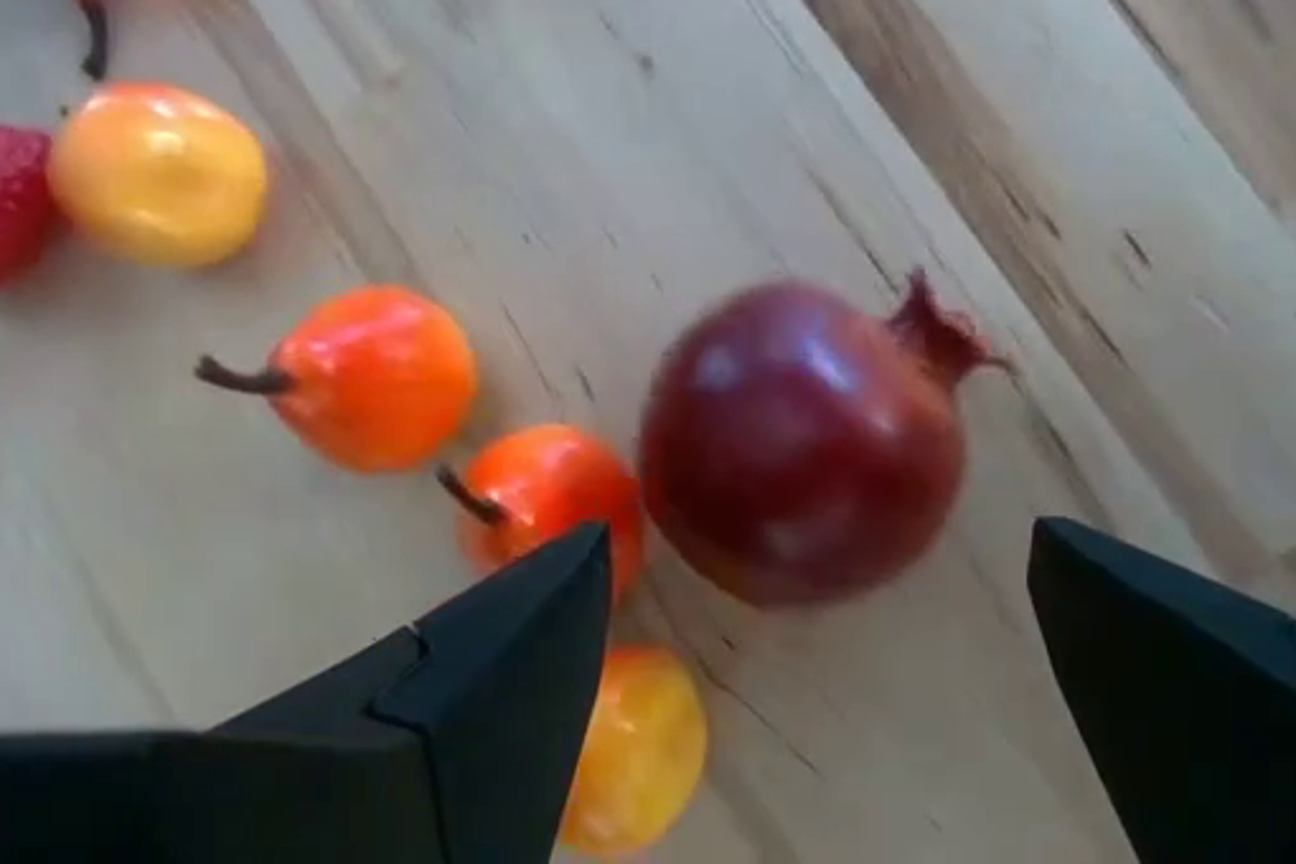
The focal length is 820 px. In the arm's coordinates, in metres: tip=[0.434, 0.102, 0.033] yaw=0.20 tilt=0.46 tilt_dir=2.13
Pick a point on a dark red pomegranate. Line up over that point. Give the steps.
Dark red pomegranate: pixel (804, 445)
Going straight down, the gripper lands at: (838, 547)
Gap right in the picture ≈ -0.004 m
Gap up in the picture ≈ 0.013 m
Picture right, in the arm's axes = (cos(yaw), sin(yaw)) = (cos(0.20), sin(0.20)) = (0.980, 0.199)
Picture up, in the arm's axes = (-sin(yaw), cos(yaw)) = (-0.199, 0.980)
Move = gap right × picture right + gap up × picture up = -0.004 × (0.980, 0.199) + 0.013 × (-0.199, 0.980) = (-0.007, 0.012) m
Target = tip + move = (0.434, 0.102) + (-0.007, 0.012) = (0.427, 0.114) m
Length of the move = √((-0.007)² + 0.012²) = 0.014 m
Lined up before the move (within 0.02 m)? 0.014 < 0.02, so yes
